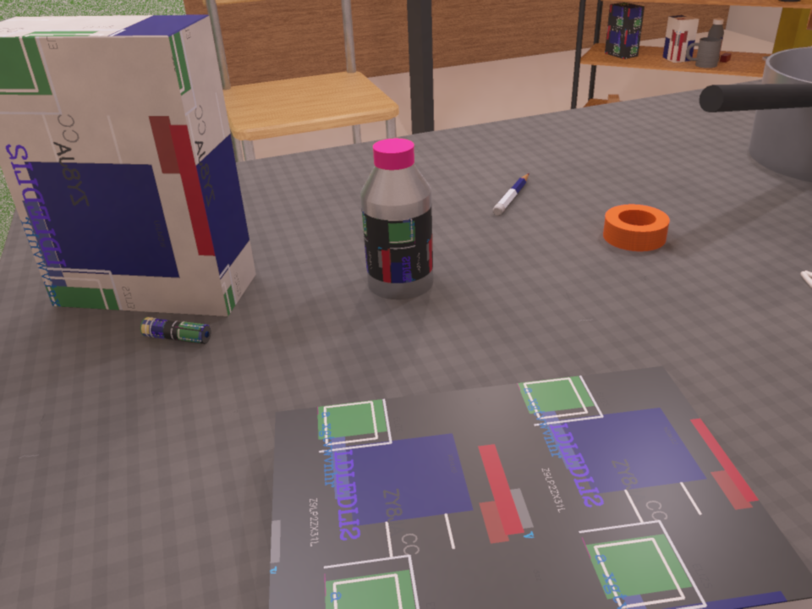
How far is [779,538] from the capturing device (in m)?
0.33

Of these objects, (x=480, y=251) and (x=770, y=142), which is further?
(x=770, y=142)

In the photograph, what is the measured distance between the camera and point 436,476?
0.37 m

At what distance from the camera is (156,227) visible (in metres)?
0.51

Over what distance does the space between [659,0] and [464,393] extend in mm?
2137

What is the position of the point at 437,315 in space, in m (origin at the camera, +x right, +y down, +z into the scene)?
(0.024, 0.009, 0.537)

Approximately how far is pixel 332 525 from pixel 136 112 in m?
0.30

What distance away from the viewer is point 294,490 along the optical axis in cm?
36.3

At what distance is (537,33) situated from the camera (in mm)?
3995

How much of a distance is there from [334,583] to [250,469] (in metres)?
0.12

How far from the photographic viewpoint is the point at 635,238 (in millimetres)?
602

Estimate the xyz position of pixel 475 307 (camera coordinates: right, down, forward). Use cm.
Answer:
(5.4, 0.2, 54.5)

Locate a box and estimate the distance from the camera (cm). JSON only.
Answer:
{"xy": [123, 162], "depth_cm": 48.9}

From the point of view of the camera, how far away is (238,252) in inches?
22.05

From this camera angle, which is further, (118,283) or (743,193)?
(743,193)

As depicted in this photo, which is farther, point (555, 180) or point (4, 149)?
point (555, 180)

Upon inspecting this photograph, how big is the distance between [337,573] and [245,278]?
0.31 m

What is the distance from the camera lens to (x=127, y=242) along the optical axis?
0.53 metres
